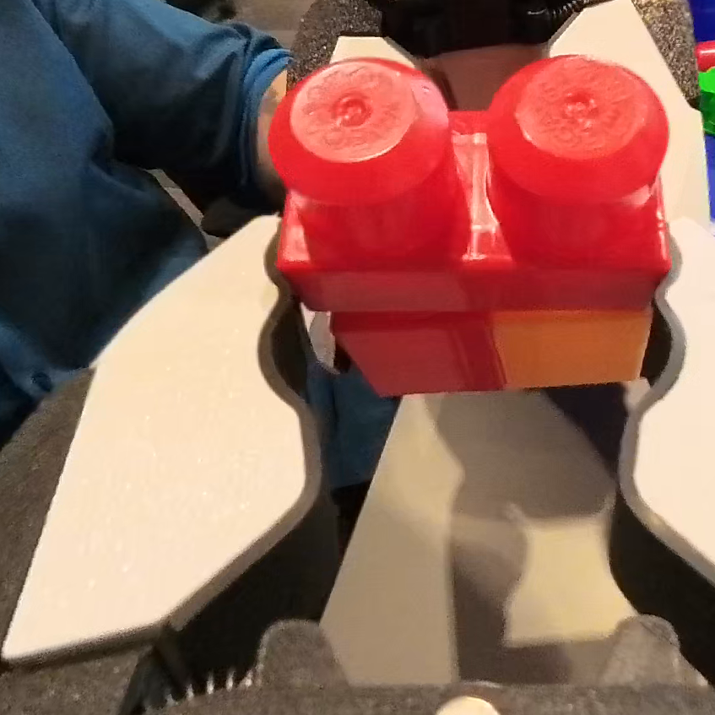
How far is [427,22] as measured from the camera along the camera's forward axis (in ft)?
0.58

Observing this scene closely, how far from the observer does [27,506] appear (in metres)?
0.08

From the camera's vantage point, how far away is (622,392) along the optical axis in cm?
35.9

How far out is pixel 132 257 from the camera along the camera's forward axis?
471mm

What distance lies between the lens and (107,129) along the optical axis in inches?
17.91

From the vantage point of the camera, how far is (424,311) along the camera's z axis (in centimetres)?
11.8

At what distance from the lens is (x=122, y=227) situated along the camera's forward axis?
46.4cm

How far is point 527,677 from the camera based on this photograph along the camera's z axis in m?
0.32
